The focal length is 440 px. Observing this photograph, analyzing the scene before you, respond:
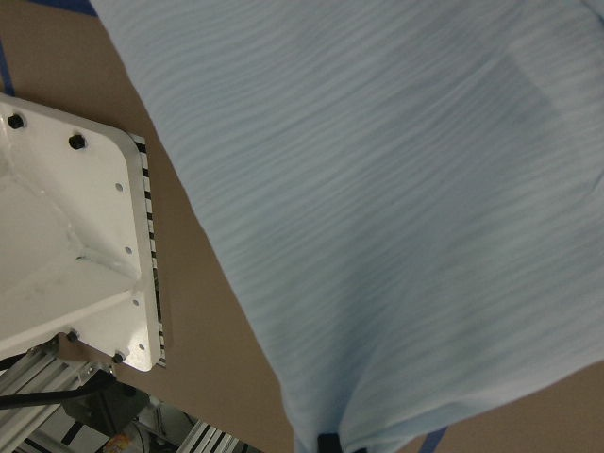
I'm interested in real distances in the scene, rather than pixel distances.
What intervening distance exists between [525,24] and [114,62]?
0.768 ft

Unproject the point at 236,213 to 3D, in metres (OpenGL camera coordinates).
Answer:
(-0.038, 0.006, -0.248)

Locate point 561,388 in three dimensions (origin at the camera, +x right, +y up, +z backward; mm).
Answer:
(160, -101, -270)

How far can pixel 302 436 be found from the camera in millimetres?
168

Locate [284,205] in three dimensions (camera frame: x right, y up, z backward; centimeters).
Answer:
(-1.0, 1.1, -24.2)

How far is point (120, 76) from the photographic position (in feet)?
0.920

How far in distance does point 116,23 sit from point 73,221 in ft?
0.607

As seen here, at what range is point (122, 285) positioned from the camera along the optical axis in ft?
1.202

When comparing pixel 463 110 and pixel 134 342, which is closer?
pixel 463 110

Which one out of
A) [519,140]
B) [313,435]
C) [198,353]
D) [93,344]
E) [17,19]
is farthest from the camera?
[93,344]

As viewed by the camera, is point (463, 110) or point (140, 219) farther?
point (140, 219)

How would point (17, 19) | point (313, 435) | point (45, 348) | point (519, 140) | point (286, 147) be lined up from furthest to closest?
point (45, 348) > point (17, 19) > point (286, 147) > point (519, 140) > point (313, 435)

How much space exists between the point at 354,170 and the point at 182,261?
17.7cm

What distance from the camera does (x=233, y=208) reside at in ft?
0.814

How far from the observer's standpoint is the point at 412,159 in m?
0.223

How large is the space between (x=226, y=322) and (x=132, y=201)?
4.81 inches

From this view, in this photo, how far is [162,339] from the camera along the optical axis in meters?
0.410

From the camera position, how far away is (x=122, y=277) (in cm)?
37.2

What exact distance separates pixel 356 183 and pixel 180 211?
5.76 inches

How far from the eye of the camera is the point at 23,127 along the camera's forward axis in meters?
0.334

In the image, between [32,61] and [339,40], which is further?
[32,61]

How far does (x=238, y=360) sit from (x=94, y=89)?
242 mm

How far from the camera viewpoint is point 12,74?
315 millimetres
